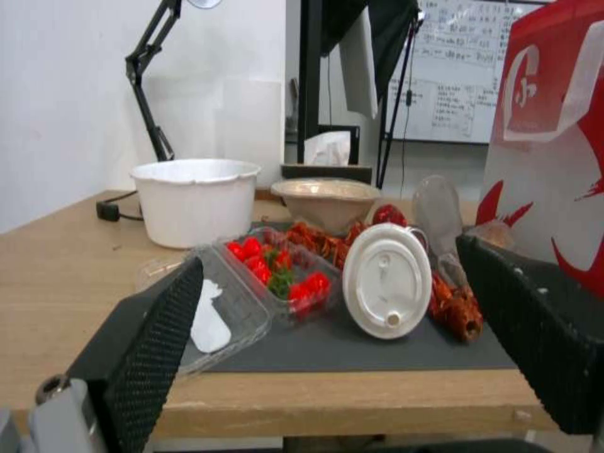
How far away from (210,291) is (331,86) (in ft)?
8.173

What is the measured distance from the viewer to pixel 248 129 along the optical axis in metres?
0.764

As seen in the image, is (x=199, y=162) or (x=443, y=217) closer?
(x=443, y=217)

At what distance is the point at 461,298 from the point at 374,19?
1126 mm

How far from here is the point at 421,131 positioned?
2.592m

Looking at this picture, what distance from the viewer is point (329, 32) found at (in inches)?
48.35

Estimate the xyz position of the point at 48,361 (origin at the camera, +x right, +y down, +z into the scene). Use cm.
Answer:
(-22.5, 8.4, 26.2)

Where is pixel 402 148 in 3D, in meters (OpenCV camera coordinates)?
(0.919, -0.594, 2.890)

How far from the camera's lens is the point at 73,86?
2.488 ft

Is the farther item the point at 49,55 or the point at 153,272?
the point at 49,55

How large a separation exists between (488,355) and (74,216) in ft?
2.408

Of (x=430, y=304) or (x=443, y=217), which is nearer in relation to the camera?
(x=430, y=304)

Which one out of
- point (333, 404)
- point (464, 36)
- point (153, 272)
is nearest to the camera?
point (333, 404)

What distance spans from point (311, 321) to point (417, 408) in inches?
5.00

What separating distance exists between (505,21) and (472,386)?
2981 millimetres

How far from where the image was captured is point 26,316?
1.036 ft

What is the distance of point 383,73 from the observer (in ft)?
4.206

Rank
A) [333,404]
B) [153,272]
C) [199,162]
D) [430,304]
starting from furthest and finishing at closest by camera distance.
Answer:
[199,162] → [153,272] → [430,304] → [333,404]

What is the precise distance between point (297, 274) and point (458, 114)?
267.2cm

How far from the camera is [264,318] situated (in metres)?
0.295

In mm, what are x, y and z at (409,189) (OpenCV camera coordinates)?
(1009, -317, 2965)

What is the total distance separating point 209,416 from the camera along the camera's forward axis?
0.231 m

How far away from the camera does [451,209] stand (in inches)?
19.97
